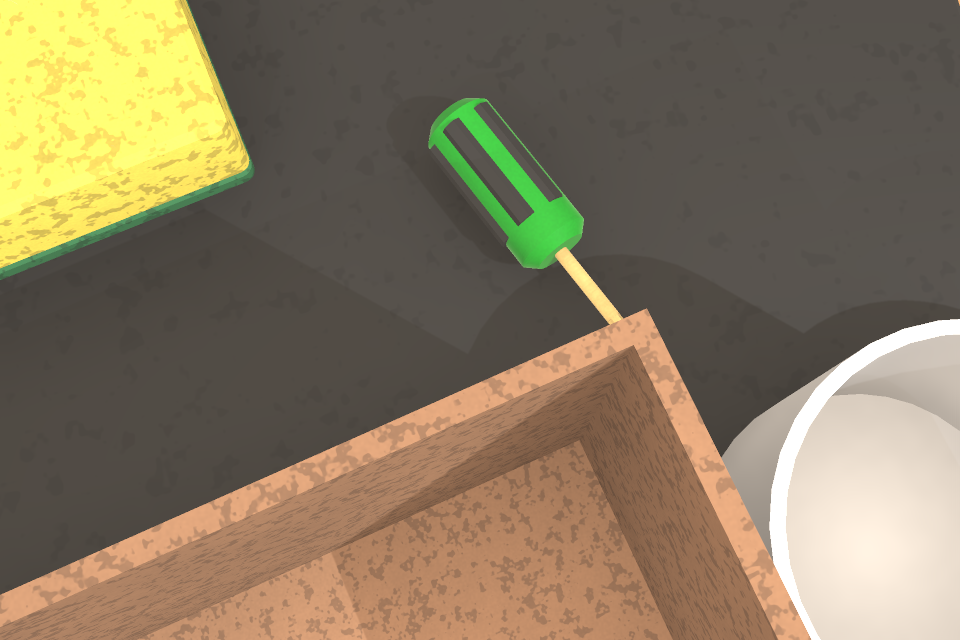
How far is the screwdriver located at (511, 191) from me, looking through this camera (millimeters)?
282
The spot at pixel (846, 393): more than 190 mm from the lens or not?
yep
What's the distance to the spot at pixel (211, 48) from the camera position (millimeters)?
315
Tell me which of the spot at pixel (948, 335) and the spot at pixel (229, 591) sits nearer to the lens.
spot at pixel (948, 335)
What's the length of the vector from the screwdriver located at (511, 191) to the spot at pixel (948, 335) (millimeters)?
111
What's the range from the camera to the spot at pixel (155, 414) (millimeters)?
292
